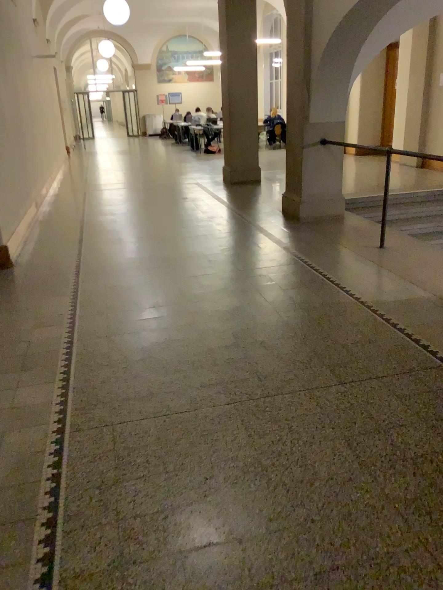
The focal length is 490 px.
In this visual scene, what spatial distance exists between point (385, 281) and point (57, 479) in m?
2.92

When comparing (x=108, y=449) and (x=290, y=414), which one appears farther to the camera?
(x=290, y=414)

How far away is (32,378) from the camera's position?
2807 mm

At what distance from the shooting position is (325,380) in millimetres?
2633

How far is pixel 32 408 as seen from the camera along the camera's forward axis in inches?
99.3

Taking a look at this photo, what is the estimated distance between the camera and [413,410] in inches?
92.2

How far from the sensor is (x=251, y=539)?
66.5 inches

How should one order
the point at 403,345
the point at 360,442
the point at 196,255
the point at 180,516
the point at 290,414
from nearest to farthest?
the point at 180,516 → the point at 360,442 → the point at 290,414 → the point at 403,345 → the point at 196,255

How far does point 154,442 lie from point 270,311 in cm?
156

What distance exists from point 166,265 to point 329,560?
11.0 ft

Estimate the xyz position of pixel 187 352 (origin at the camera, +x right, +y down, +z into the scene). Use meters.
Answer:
(-0.21, 0.39, 2.99)

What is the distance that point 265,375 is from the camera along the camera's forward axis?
106 inches

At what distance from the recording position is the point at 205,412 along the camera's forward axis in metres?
2.41

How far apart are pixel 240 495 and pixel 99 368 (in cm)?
129

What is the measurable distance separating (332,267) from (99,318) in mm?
2081

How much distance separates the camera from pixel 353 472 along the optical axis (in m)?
1.98

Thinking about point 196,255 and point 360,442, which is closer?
point 360,442

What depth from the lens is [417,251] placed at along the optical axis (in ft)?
15.2

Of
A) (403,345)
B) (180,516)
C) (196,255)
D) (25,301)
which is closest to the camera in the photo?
(180,516)

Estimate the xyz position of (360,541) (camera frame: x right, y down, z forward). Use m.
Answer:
(0.47, 0.86, 1.66)

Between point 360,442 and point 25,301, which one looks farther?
point 25,301

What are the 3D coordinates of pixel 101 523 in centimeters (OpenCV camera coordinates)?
(-44, 86, 179)

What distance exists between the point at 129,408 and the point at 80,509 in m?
0.67
